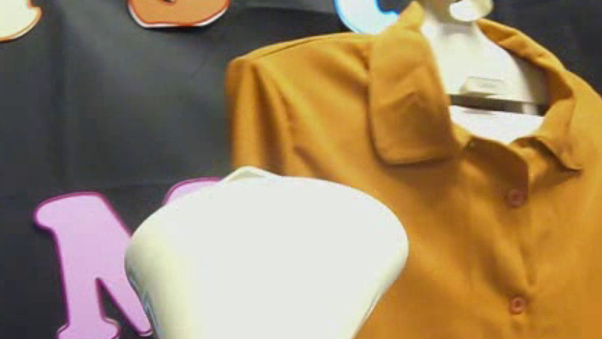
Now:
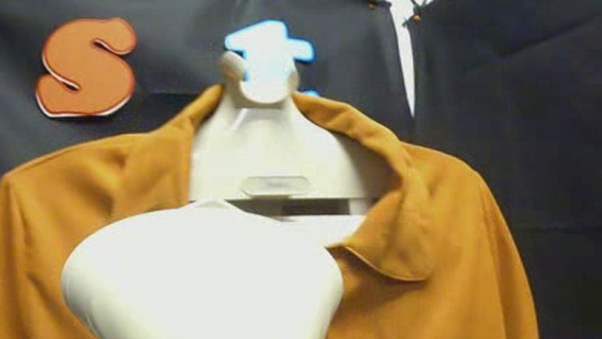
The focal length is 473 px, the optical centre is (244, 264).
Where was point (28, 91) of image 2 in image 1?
[120, 4]
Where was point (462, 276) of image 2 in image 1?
[601, 171]
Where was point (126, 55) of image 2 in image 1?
out of view
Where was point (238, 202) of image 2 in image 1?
[466, 111]
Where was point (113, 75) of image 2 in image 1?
out of view
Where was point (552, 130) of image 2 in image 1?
out of view
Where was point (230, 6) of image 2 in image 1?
out of view
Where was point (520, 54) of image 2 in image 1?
out of view
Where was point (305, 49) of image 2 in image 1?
out of view
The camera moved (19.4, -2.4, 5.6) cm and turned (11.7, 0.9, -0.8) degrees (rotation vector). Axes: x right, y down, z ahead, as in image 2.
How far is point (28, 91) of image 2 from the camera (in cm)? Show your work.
In image 1: (120, 4)
Lens distortion: too large to triangulate
Depth by eye ≈ 86.0 cm
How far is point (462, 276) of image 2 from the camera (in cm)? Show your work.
In image 1: (601, 171)
Lens distortion: too large to triangulate
Depth by eye ≈ 34.6 cm
